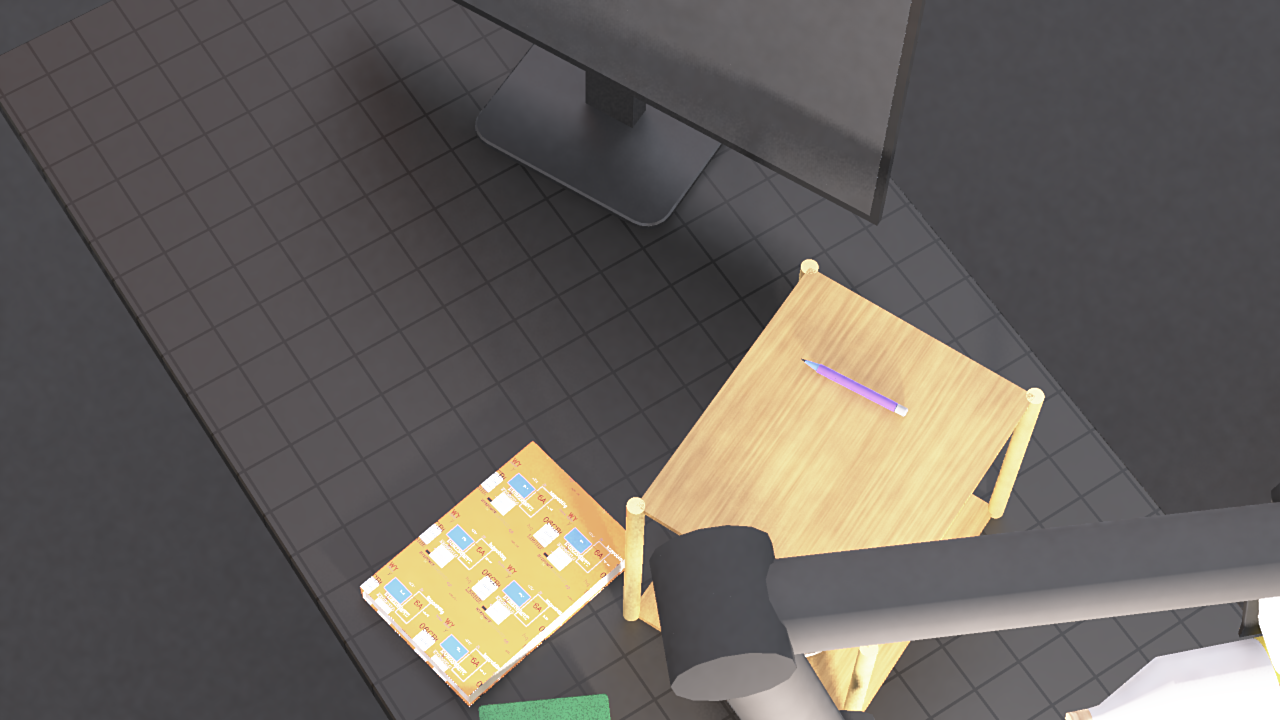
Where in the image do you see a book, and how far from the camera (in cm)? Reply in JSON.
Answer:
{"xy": [499, 572], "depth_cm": 226.3}

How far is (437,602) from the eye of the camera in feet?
7.377

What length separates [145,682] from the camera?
3215 mm

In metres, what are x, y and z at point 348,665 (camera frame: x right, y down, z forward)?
(-0.370, 0.388, 3.231)

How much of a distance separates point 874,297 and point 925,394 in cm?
32.2

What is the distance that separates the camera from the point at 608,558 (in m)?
2.271

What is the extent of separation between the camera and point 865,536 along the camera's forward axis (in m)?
2.061

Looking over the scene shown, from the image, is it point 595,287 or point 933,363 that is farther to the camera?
point 595,287

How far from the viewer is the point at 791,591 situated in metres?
1.636

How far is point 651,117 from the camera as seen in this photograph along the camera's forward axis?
2509mm

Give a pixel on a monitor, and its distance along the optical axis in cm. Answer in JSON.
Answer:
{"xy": [702, 90], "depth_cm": 235.3}

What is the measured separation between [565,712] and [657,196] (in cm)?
54.5

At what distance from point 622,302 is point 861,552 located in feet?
2.611

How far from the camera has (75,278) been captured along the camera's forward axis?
348.4 centimetres

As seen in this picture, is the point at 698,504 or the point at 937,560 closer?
the point at 937,560

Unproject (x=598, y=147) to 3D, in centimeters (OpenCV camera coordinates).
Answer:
(-4.1, -20.8, 249.1)

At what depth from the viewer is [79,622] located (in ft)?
10.666

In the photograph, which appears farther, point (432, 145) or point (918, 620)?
point (432, 145)

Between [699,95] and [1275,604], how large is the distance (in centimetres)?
81.1
